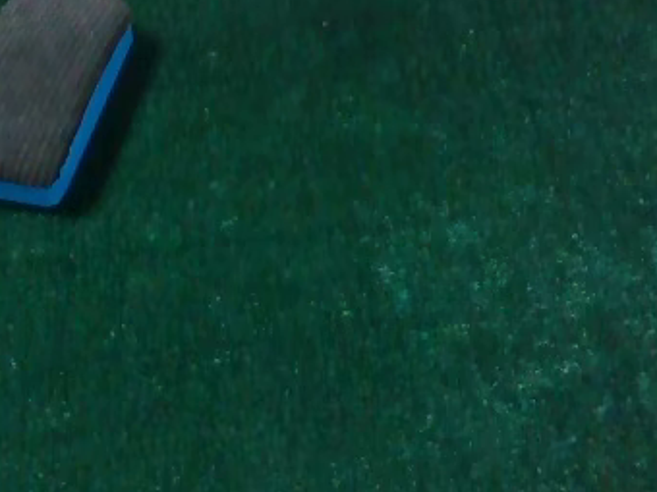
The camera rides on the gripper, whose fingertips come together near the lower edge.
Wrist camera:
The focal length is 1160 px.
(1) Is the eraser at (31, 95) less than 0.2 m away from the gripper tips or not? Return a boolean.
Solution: false
